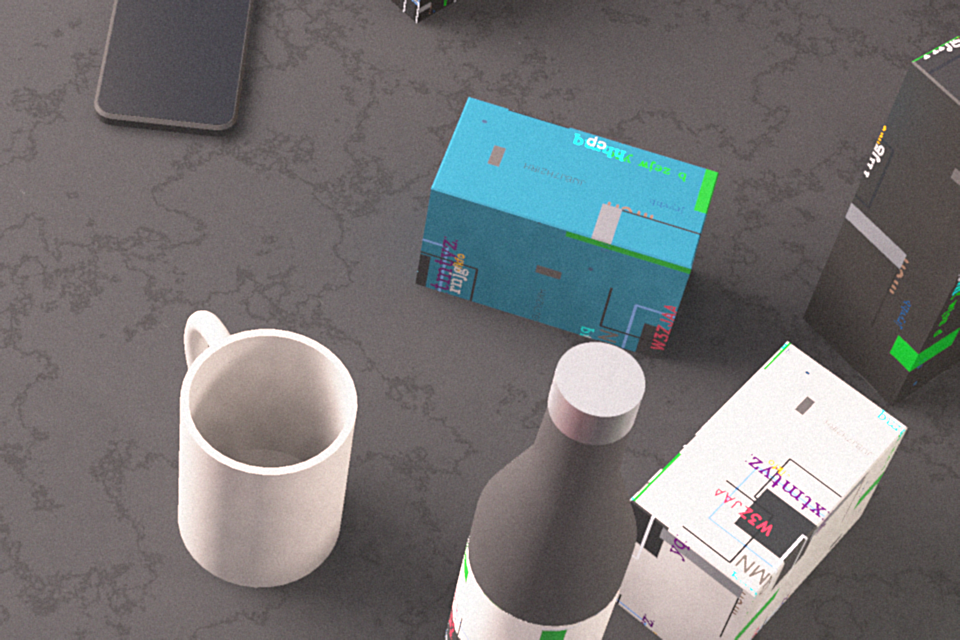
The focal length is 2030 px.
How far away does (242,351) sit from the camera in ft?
2.77

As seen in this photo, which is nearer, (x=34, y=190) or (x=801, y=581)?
(x=801, y=581)

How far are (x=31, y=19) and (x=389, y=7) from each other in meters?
0.19

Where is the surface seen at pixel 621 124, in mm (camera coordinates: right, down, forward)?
(74, -102, 1061)

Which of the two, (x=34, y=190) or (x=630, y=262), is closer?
(x=630, y=262)

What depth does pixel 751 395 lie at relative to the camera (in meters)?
0.87

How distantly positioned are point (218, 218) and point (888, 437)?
0.34 m

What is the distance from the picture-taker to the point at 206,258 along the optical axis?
38.34 inches

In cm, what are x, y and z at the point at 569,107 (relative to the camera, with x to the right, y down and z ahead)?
(4.7, -11.1, 106.4)

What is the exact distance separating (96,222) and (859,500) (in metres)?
0.38

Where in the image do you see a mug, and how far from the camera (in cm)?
(263,426), 89.4 cm

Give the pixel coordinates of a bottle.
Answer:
(557, 513)

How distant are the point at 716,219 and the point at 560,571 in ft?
1.15

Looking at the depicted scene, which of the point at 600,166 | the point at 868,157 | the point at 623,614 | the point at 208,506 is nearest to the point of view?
the point at 208,506

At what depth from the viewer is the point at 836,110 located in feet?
3.57

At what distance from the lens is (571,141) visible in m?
0.95

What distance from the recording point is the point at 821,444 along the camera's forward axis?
2.827ft

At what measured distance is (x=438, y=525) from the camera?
90.1 centimetres

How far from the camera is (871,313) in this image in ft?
3.12
